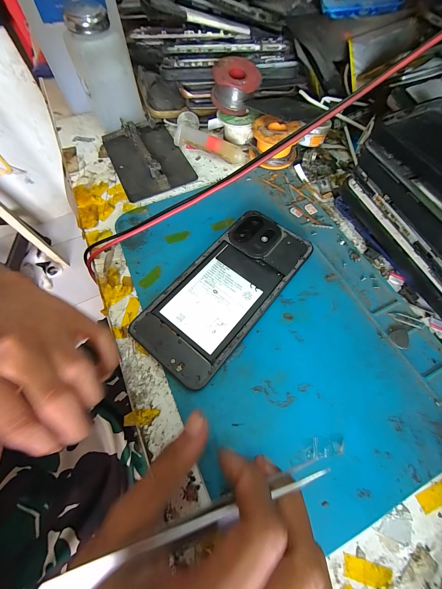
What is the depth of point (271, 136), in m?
0.254
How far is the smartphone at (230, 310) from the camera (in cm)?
20.8
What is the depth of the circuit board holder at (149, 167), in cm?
28.3
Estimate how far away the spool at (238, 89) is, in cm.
27.2
